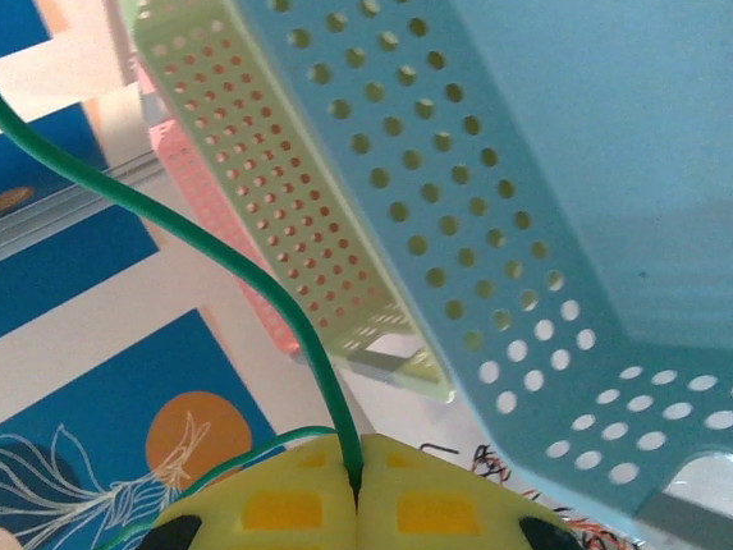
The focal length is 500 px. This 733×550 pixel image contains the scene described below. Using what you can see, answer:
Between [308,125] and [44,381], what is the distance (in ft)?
2.435

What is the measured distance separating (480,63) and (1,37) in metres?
0.376

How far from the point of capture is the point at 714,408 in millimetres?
168

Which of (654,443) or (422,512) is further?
(654,443)

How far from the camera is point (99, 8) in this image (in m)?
0.403

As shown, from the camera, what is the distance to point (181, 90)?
14.78 inches

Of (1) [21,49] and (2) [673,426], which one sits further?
(1) [21,49]

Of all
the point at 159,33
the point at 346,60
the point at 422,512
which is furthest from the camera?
the point at 159,33

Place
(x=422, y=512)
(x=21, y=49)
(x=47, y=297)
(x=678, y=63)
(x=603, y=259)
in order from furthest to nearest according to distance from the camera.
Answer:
1. (x=47, y=297)
2. (x=21, y=49)
3. (x=603, y=259)
4. (x=678, y=63)
5. (x=422, y=512)

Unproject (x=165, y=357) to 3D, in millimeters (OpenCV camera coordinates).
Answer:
(-321, 132, 790)

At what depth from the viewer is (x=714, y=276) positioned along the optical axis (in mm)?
177

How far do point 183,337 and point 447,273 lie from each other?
693 mm

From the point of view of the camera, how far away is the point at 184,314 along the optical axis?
2.645ft

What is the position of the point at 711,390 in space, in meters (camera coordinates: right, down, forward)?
(0.119, 0.040, 0.175)

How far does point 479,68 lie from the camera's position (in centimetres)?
20.8

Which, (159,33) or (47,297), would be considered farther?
(47,297)

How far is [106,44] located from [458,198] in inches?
16.42

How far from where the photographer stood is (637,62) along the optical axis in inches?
6.24

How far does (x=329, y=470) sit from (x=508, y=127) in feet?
0.576

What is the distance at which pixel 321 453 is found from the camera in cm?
8.2

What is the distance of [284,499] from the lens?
0.234ft

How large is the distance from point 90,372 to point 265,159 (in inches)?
21.85

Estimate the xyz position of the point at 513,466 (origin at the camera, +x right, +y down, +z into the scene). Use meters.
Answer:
(0.058, 0.076, 0.199)
